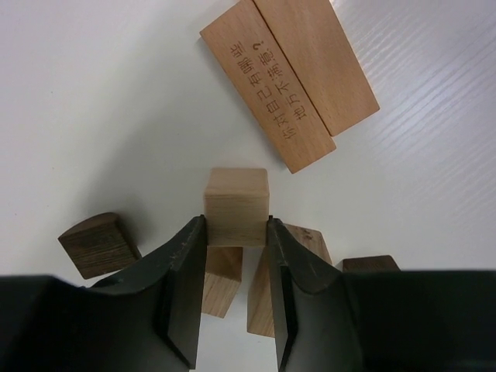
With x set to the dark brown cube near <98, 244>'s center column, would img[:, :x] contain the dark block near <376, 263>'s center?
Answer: no
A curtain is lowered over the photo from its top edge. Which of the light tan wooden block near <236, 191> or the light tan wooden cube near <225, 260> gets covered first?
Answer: the light tan wooden block
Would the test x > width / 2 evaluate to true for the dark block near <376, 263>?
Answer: yes
